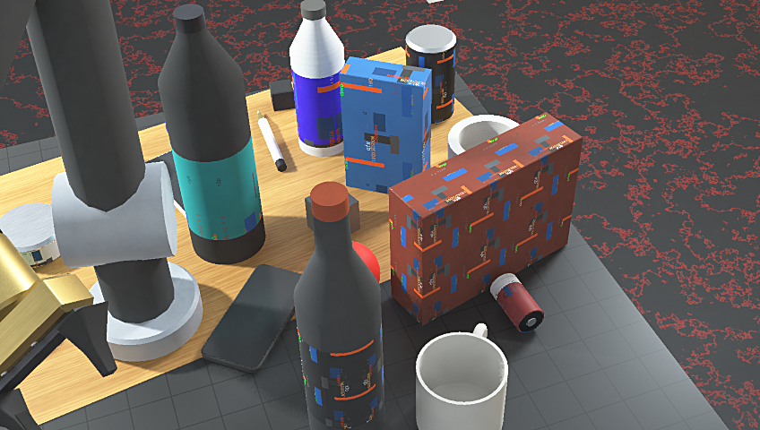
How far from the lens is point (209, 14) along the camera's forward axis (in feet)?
10.141

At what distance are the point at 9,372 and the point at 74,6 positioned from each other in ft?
1.002

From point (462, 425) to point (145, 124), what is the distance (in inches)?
26.57

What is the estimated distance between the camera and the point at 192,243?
45.30 inches

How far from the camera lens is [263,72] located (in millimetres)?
2843

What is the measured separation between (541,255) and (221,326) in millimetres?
374

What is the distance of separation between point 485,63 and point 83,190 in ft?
6.790

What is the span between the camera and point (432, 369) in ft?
3.172

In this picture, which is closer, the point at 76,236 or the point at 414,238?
the point at 76,236

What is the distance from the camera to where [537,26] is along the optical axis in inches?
117.75

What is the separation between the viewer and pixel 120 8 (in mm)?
3134

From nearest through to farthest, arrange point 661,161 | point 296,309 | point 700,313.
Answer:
point 296,309 < point 700,313 < point 661,161

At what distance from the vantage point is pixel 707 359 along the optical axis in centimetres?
201.5

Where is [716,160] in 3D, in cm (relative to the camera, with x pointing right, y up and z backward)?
(86.5, 13.9, -249.1)

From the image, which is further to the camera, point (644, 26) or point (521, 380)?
point (644, 26)

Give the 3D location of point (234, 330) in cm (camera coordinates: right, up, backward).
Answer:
(-15.8, -12.5, -104.9)

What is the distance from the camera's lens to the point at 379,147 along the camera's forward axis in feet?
3.845
